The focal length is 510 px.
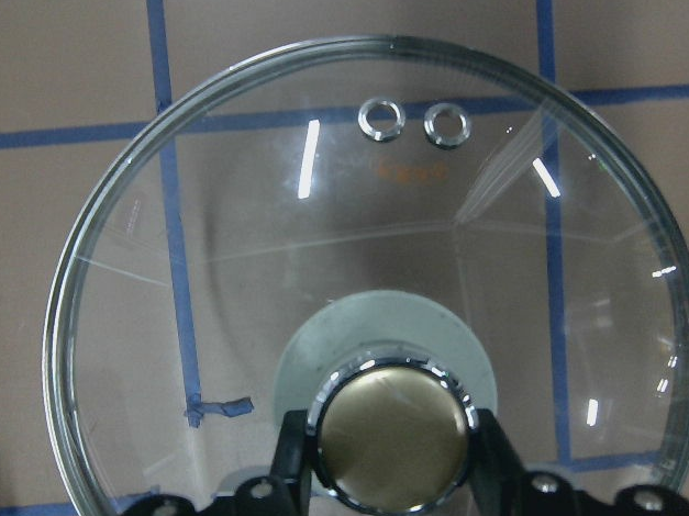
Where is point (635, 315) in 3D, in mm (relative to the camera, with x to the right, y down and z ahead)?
(189, 37, 328)

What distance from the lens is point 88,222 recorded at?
0.18 metres

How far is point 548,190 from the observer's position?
1.047 feet

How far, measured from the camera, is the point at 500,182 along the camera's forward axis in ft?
1.04

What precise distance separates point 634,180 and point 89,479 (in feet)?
0.75

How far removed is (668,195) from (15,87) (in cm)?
41.0

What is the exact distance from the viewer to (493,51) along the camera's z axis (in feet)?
1.02

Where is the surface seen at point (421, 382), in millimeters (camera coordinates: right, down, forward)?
(20, 33, 134)

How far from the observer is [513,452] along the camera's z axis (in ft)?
0.42

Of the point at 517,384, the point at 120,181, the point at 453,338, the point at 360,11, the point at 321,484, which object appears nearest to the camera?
the point at 321,484

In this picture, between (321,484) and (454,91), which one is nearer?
(321,484)

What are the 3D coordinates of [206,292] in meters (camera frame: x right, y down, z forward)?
(-0.087, 0.022, 0.321)

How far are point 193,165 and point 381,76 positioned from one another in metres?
0.13

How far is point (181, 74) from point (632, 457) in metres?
0.38

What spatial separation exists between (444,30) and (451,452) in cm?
26.1

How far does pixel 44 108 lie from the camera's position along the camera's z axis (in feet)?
1.01

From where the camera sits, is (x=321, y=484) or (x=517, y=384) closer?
(x=321, y=484)

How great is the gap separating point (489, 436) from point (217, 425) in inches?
9.23

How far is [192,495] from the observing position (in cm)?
33.2

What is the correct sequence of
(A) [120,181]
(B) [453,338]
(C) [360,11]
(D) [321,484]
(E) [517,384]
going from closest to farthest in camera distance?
(D) [321,484]
(B) [453,338]
(A) [120,181]
(C) [360,11]
(E) [517,384]

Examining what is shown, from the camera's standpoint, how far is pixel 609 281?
32.6 centimetres

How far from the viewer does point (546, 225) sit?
32.2 centimetres

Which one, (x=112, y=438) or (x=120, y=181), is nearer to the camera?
(x=120, y=181)
